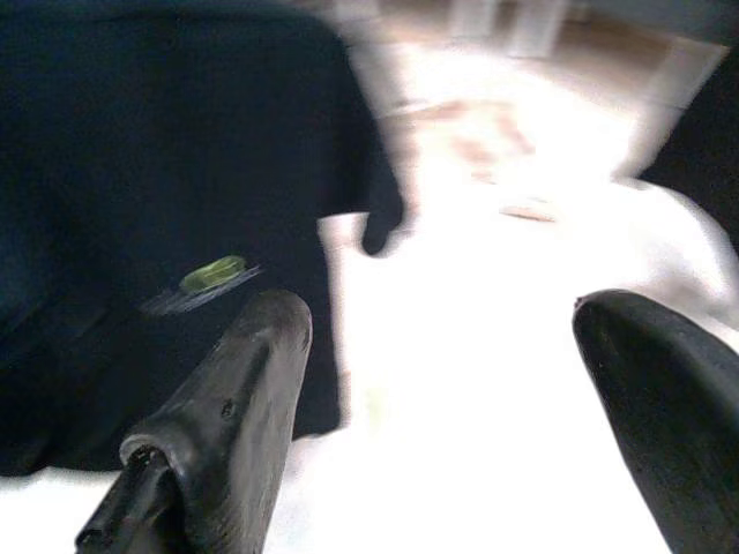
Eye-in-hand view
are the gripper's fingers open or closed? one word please open
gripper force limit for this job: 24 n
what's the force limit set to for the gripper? 24 n
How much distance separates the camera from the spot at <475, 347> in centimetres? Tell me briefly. Roughly 83.1 centimetres from the viewpoint.
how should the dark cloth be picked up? pinch it gently by an edge
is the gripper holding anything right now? no, there's nothing held between its fingers.
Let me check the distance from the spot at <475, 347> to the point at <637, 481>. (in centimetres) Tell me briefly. Estimated: 76.7 centimetres.
